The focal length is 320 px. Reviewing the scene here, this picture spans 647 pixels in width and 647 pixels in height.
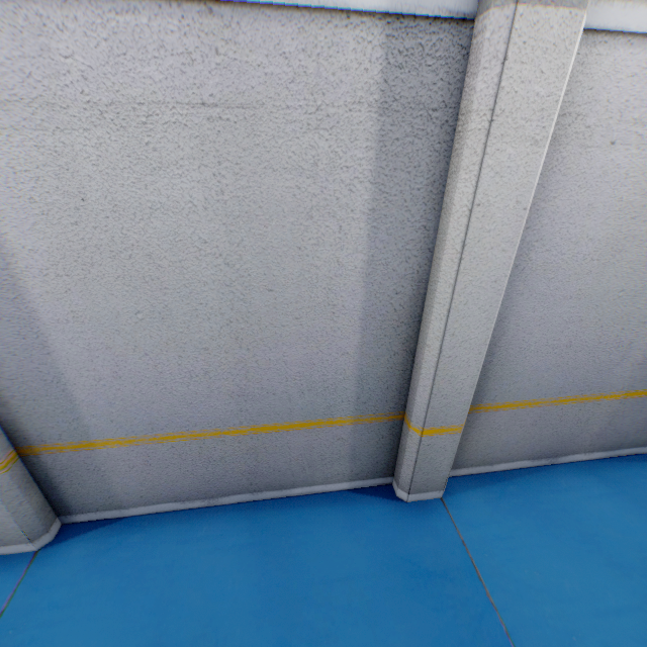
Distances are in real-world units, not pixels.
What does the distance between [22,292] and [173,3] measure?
6.39ft

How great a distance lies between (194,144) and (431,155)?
148 cm

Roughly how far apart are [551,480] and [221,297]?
4.19m

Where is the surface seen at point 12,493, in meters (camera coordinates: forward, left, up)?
(2.72, 2.61, -1.43)

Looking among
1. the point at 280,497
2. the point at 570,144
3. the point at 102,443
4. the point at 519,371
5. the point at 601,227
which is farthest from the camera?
the point at 280,497

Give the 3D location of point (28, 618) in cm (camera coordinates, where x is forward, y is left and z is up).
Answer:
(259, 236, -236)

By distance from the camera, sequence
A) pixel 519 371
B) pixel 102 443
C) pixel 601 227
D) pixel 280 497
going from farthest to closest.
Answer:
pixel 280 497
pixel 519 371
pixel 102 443
pixel 601 227

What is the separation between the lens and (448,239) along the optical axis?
2.24m

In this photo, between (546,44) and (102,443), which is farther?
(102,443)

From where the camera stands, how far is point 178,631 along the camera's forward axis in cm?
254

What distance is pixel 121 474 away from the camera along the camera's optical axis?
3.04 metres

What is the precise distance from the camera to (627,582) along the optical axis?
2.88m

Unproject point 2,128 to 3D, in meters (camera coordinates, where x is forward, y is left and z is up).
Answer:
(1.75, 1.73, 1.05)

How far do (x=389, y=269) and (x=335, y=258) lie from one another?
1.42 feet

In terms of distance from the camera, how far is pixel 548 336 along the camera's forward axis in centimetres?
299

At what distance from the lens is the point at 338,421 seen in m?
3.11

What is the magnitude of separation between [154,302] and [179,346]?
1.27 ft

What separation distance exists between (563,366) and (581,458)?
169cm

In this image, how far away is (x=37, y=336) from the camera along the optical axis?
7.57 ft

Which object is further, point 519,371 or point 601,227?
point 519,371

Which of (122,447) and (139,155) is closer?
(139,155)

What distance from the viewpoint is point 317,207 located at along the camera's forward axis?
2168 millimetres

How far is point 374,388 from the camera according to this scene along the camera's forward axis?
9.80 ft
